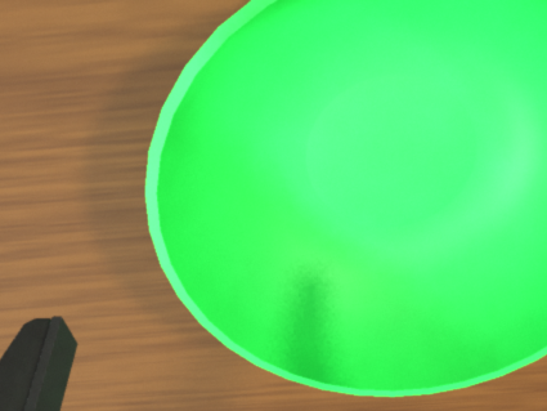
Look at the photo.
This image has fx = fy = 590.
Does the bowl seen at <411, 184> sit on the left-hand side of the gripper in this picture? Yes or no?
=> no
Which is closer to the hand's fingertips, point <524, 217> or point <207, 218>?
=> point <207, 218>
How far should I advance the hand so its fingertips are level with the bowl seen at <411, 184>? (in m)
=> 0.083 metres
